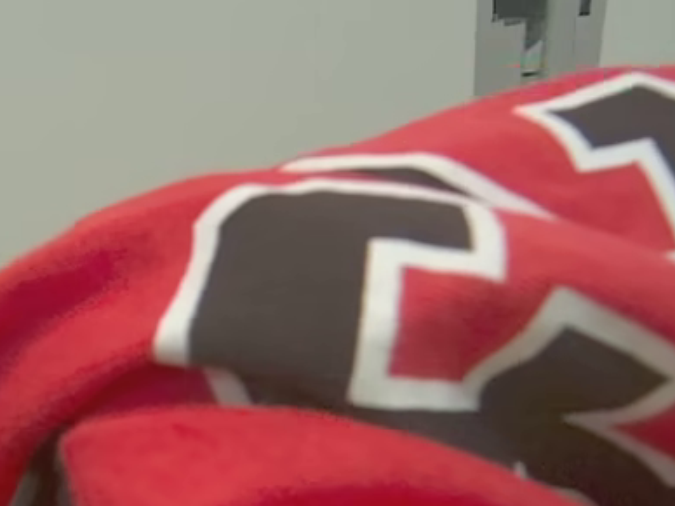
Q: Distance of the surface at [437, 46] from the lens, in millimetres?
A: 687 millimetres
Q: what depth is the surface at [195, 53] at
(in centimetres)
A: 68 centimetres
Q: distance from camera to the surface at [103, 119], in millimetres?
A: 692 millimetres
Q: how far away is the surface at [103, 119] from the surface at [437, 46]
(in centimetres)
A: 25 centimetres
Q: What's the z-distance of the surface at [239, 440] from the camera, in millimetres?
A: 83 millimetres
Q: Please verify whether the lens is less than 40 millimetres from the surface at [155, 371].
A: no
